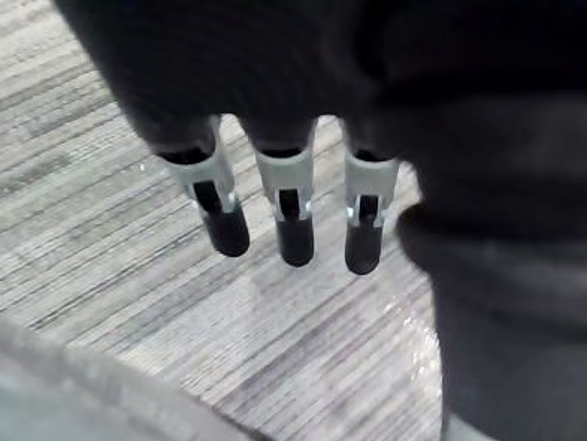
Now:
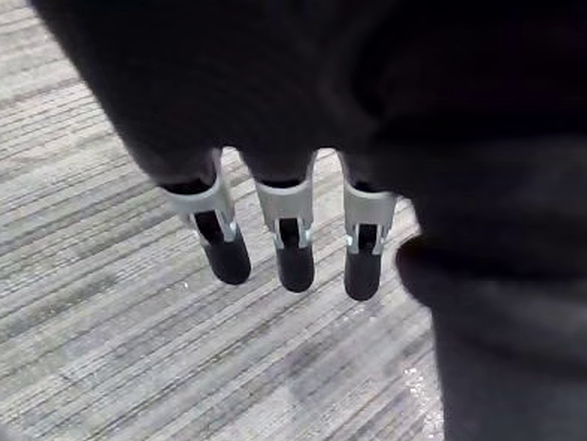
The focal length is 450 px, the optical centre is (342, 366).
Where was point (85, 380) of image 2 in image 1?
[41, 260]
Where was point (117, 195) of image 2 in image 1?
[69, 70]
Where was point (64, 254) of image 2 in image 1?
[17, 132]
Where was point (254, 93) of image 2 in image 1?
on the gripper
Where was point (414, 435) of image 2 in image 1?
[377, 331]
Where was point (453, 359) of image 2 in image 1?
on the gripper
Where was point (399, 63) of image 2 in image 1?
on the gripper
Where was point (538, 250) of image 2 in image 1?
on the gripper
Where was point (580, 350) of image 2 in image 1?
on the gripper
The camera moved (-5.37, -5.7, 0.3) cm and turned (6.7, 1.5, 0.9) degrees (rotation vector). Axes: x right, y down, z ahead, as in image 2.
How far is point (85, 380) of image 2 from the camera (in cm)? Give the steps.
Match in image 1: (41, 260)
Lens distortion: small
Corrected for the turn = (41, 260) rotated by (-6.7, -1.5, -0.9) degrees = (29, 318)
Parallax in y = 318 - 380 = -62 px
Pixels from centre = 318 - 366 = -48 px
Depth = (focal length * move down - pixels from centre * move ahead) / parallax = (450 * (-5.7) - (-48) * 0.3) / (-62) = (-2565 - (-14.4)) / (-62) = -2550.6 / (-62) = 41.1 cm
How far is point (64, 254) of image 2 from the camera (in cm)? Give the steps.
Match in image 1: (17, 132)
Lens distortion: small
Corrected for the turn = (17, 132) rotated by (-6.7, -1.5, -0.9) degrees = (13, 197)
Parallax in y = 197 - 254 = -57 px
Pixels from centre = 197 - 366 = -169 px
Depth = (focal length * move down - pixels from centre * move ahead) / parallax = (450 * (-5.7) - (-169) * 0.3) / (-57) = (-2565 - (-50.7)) / (-57) = -2514.3 / (-57) = 44.1 cm
